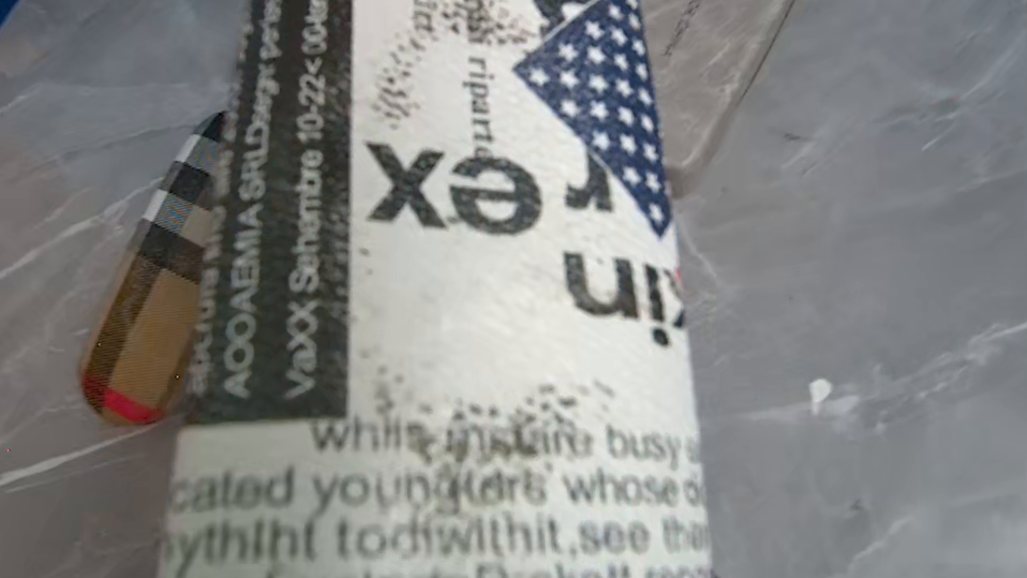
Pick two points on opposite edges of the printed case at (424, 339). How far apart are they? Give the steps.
Physical span ≈ 5.6 cm
Edges: (197, 339), (688, 339)
Span in pixels = 688 - 197 = 491 px
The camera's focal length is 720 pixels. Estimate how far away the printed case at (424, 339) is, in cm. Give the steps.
Distance = focal length · physical span / span in pixels = 720 · 5.6 / 491 = 8.2 cm
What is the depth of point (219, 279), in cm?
7.9
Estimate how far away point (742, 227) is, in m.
0.323
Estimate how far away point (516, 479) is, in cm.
6.8
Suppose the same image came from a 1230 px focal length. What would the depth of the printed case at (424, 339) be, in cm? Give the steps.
Distance = focal length · physical span / span in pixels = 1230 · 5.6 / 491 = 14.0 cm
